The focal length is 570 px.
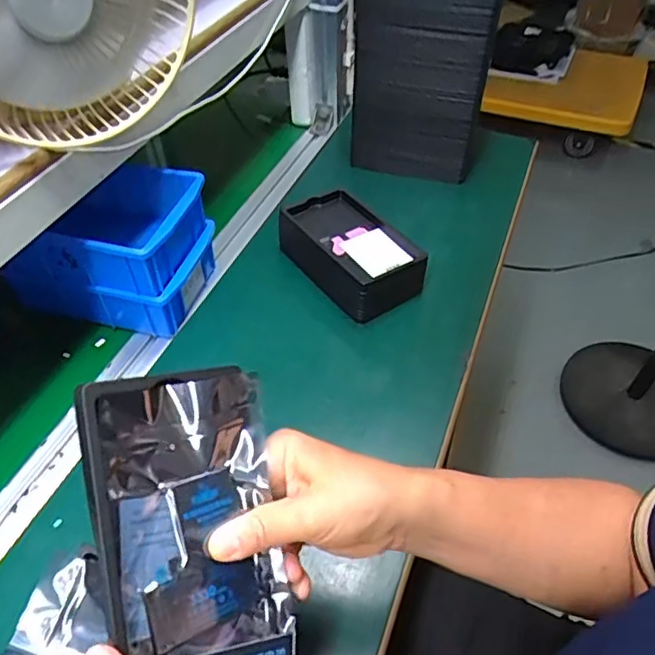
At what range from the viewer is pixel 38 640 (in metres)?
0.398

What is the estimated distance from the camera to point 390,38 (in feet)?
2.227

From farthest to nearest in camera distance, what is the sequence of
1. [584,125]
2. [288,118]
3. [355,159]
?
[584,125]
[288,118]
[355,159]

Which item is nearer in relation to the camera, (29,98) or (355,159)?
(29,98)

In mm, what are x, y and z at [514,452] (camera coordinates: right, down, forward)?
(454, 304, 1398)

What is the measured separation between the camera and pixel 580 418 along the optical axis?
1358mm

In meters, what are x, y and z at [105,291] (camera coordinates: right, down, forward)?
(-0.220, -0.035, 0.569)

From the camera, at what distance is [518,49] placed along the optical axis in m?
2.002

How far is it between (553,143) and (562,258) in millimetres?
366

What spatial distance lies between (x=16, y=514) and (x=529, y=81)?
2.023 meters

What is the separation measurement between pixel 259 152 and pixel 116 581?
0.894 meters

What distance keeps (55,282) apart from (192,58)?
0.890ft

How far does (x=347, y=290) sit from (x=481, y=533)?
312mm

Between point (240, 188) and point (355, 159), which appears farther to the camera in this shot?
point (240, 188)

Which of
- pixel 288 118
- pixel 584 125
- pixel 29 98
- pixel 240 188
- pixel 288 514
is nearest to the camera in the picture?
pixel 288 514

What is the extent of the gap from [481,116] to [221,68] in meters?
1.576

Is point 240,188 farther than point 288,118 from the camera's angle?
Yes

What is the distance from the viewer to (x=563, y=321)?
4.308ft

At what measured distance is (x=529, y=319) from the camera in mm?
1270

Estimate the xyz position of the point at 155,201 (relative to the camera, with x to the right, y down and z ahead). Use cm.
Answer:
(-19.0, -13.9, 63.7)

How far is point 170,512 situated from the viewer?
30.5 centimetres

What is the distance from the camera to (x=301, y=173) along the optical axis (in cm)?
94.7

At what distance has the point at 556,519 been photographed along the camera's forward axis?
1.200 ft
